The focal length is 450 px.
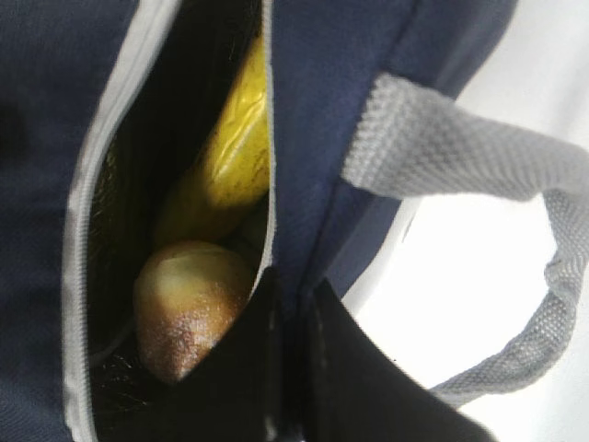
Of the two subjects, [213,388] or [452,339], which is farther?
[452,339]

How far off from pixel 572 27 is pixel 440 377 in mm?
234

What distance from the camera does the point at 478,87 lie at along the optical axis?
0.914ft

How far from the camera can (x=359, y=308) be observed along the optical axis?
319 millimetres

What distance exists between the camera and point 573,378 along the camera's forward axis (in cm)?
29.3

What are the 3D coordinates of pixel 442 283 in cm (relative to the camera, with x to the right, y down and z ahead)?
(9.8, 5.3, 30.5)

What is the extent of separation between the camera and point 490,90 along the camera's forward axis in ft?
0.911

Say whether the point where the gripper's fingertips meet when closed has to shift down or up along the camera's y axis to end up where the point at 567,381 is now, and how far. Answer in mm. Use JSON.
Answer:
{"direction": "down", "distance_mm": 89}

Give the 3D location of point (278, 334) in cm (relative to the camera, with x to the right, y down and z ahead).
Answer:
(-0.3, 2.5, 8.6)

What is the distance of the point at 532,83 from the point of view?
0.274m

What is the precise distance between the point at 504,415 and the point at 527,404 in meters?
0.017

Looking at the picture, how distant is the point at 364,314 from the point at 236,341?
9.84 inches

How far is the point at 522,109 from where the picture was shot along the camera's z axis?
27.7 centimetres

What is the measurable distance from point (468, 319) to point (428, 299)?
0.028m

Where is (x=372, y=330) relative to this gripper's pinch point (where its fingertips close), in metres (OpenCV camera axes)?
(0.055, 0.063, 0.199)

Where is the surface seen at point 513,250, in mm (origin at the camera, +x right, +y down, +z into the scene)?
(139, 29, 291)

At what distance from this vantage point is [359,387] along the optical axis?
68mm

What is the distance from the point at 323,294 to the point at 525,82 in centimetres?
23.8

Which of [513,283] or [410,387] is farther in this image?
[513,283]

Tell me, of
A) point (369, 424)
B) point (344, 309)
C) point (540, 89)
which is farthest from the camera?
point (540, 89)

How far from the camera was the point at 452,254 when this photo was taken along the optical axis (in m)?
0.301

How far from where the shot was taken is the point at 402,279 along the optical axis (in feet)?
1.018

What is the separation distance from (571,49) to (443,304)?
0.175m

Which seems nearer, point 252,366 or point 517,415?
point 252,366

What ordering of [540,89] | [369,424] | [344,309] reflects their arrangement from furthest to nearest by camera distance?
[540,89]
[344,309]
[369,424]

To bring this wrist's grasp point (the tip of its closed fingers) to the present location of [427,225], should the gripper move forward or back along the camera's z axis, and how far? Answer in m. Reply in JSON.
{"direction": "forward", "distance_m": 0.181}

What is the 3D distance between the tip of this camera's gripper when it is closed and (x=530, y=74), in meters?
0.233
